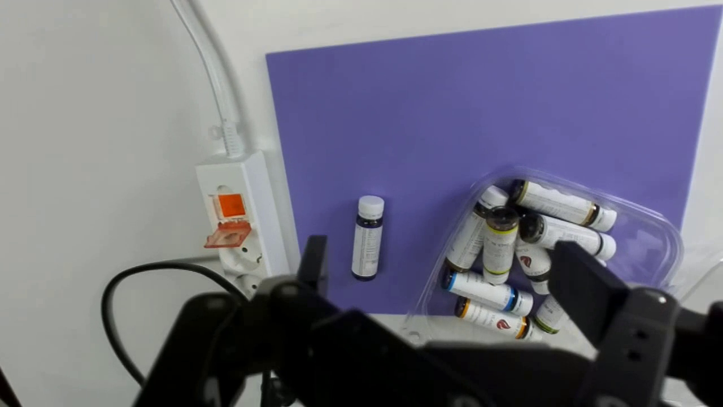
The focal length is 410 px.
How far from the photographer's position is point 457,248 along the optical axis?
35.3cm

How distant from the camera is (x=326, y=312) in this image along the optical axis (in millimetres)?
105

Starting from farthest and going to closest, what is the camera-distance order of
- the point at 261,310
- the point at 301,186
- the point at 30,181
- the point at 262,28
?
the point at 30,181 > the point at 301,186 > the point at 262,28 > the point at 261,310

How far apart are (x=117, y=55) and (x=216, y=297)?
0.350 metres

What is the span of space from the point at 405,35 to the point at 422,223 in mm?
159

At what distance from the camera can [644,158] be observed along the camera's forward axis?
0.320m

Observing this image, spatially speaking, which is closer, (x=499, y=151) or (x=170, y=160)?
(x=499, y=151)

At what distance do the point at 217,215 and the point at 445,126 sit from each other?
21.3 centimetres

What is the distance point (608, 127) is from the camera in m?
0.316

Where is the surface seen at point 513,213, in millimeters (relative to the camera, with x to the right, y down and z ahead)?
(113, 6, 313)

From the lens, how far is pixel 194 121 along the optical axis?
14.85 inches

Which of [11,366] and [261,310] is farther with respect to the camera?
[11,366]

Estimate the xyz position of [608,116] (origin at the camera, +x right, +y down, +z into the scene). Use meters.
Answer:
(0.184, -0.068, 0.313)

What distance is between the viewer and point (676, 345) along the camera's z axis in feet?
0.372

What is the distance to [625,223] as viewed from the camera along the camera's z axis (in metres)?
0.341

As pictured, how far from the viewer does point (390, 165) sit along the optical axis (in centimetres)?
35.9

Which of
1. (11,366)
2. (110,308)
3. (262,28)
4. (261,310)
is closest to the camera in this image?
(261,310)

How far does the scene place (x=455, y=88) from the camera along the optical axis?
0.324m

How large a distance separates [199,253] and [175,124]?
137 mm

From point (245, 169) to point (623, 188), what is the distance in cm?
30.6

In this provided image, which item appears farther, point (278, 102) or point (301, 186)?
point (301, 186)

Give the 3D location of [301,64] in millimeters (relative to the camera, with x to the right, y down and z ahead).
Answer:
(-51, -115, 338)

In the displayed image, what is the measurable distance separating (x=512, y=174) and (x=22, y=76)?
0.456 meters
